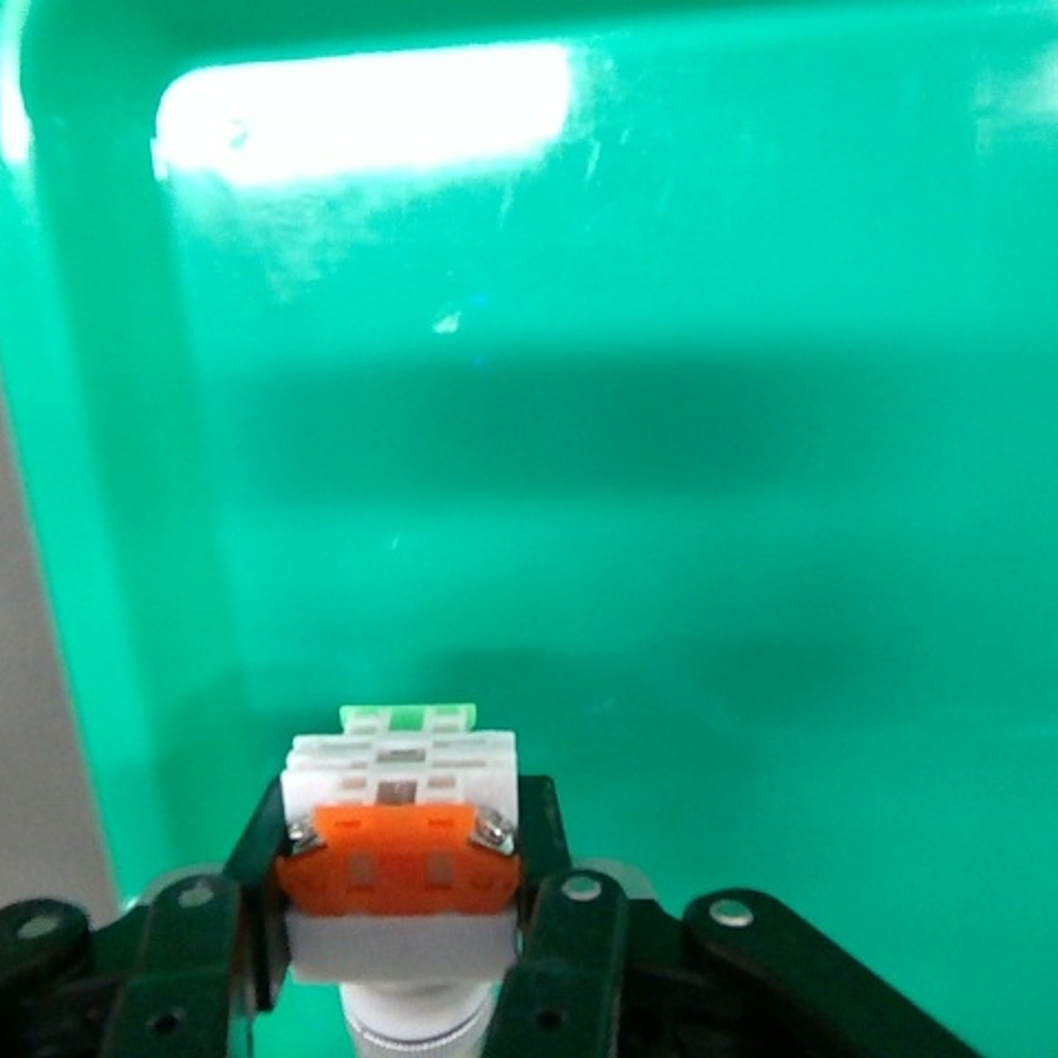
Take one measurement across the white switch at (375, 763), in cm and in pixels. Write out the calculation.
True size ≈ 3.7 cm
Edge pixels: (287, 762), (514, 765)
Size in pixels = sqrt((514 - 287)^2 + (765 - 762)^2) = 227 px
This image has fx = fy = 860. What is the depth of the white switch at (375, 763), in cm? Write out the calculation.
Depth = focal length * true size / size in pixels = 860 * 3.7 / 227 = 14.0 cm
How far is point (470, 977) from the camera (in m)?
0.133
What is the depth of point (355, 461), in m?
0.183
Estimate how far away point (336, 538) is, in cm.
18.8
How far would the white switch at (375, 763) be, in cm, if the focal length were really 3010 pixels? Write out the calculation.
Depth = focal length * true size / size in pixels = 3010 * 3.7 / 227 = 49.1 cm
